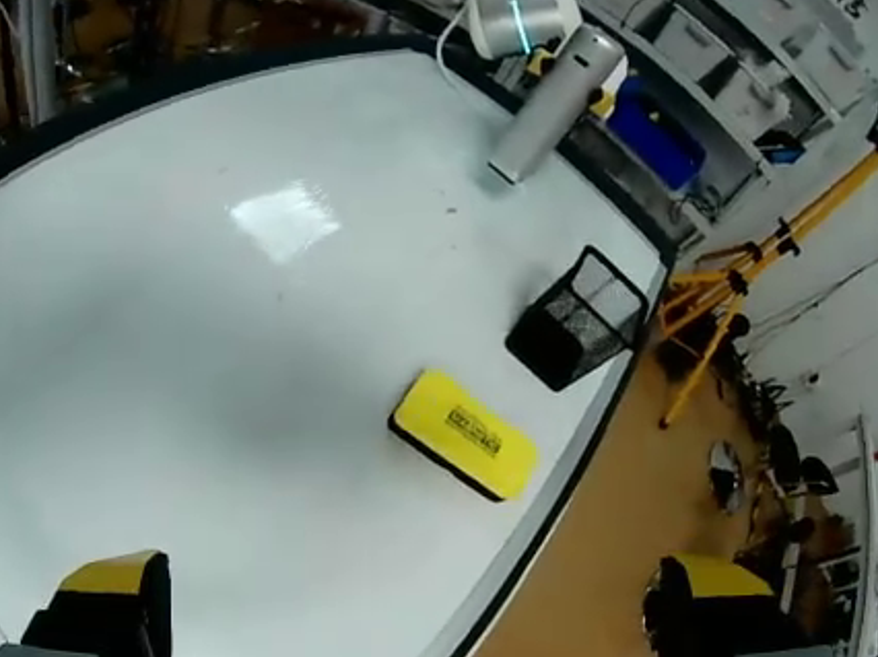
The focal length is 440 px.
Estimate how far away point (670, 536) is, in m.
1.40
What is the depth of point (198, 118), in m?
0.38
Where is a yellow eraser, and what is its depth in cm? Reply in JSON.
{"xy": [437, 417], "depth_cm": 30.2}
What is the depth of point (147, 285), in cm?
28.4
